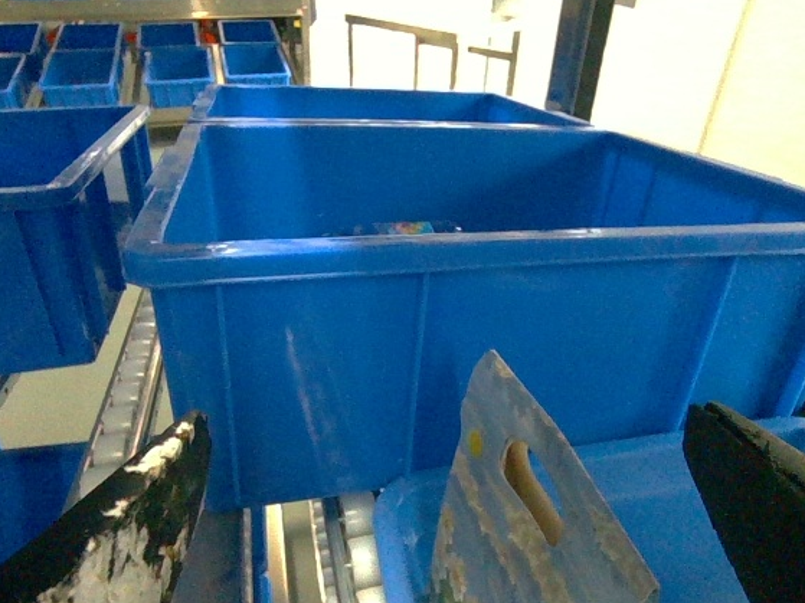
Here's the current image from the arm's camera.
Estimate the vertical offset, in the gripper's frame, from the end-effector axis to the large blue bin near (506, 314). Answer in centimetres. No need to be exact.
10 cm down

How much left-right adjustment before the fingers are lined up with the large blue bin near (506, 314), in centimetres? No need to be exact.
5 cm right

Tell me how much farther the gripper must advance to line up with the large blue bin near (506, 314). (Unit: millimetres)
Around 188 mm

